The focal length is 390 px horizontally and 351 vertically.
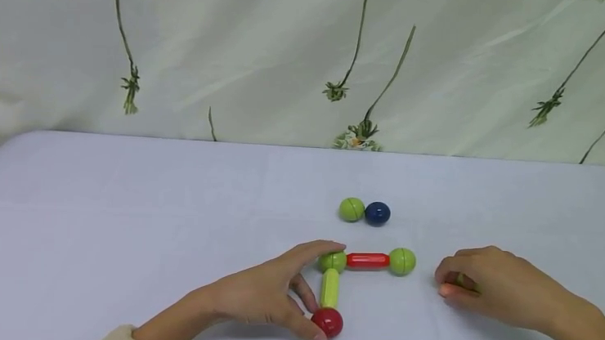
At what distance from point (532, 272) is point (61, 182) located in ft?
1.990

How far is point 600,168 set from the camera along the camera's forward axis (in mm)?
635

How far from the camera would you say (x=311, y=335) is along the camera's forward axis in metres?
0.391

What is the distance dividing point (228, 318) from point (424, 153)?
442 mm

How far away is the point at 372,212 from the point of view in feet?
1.736

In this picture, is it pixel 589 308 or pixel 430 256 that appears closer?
pixel 589 308

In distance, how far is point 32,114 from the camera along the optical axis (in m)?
0.653

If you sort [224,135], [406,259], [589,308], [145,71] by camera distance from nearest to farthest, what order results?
[589,308] < [406,259] < [145,71] < [224,135]

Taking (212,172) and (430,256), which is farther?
(212,172)

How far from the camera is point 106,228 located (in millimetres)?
517

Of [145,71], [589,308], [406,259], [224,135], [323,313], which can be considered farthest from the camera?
[224,135]

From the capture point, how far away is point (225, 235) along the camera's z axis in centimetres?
52.3

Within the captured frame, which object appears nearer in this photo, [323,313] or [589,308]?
[589,308]

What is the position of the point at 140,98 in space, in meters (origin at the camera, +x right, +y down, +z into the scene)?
(-0.240, -0.118, 0.617)

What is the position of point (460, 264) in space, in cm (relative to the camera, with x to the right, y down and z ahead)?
(17.2, 11.4, 41.2)

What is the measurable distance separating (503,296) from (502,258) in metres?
0.047

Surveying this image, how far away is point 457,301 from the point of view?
1.443 ft

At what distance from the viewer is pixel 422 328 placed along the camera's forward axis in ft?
1.403

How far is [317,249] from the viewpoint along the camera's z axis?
1.474ft

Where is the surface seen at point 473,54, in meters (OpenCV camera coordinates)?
(0.228, -0.172, 0.513)

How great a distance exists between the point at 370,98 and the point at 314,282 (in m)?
0.299

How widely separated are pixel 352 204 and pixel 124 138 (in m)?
0.404

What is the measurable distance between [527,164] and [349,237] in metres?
0.364
